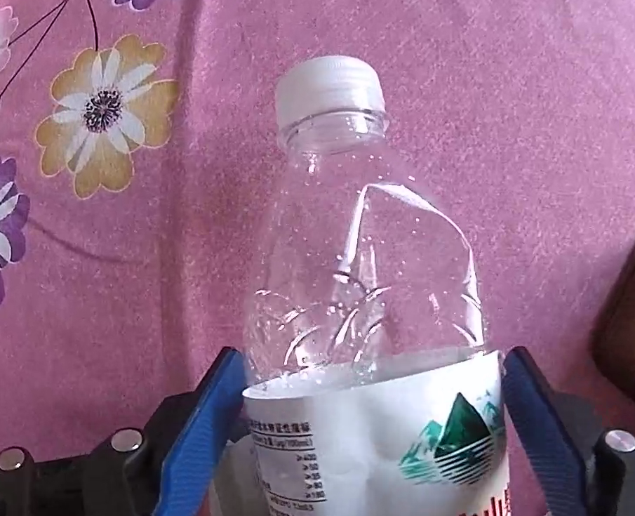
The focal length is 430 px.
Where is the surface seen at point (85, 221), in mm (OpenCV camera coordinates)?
(-93, -14, 153)

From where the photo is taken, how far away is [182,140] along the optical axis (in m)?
0.154

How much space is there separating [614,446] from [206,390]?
0.091m

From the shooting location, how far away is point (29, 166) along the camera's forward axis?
158 mm

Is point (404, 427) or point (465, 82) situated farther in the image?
point (465, 82)

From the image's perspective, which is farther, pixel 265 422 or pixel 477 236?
pixel 477 236

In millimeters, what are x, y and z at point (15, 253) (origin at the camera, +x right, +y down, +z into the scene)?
(-132, -1, 154)

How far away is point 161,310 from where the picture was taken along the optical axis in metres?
0.148

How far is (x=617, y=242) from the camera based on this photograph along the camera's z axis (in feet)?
0.461

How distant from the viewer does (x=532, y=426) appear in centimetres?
8.6

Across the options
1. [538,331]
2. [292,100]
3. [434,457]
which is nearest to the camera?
[434,457]

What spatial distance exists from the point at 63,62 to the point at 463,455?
21.8cm

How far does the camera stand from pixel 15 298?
152 mm

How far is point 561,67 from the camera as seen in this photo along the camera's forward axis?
150 mm

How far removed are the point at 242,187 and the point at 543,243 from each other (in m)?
0.111

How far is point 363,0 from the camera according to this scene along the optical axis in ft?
0.517

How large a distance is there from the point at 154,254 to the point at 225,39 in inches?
3.54
